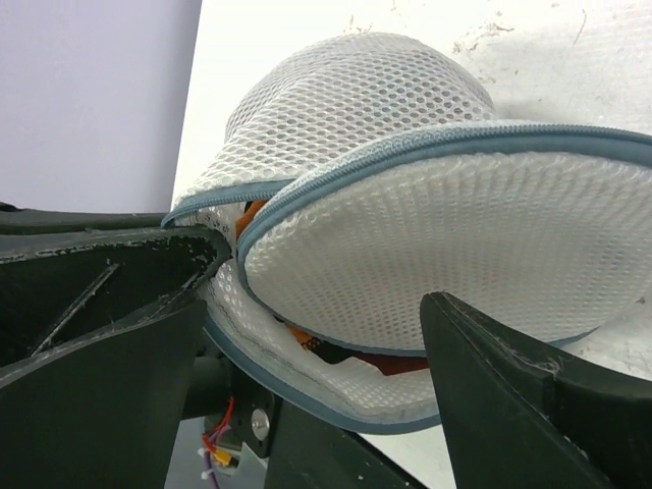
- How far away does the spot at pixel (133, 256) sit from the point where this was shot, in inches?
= 5
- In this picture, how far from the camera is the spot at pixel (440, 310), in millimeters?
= 128
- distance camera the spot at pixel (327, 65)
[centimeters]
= 16
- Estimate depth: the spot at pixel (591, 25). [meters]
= 0.24
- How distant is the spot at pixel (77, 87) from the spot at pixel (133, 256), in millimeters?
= 573
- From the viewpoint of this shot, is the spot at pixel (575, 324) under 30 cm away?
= Yes.
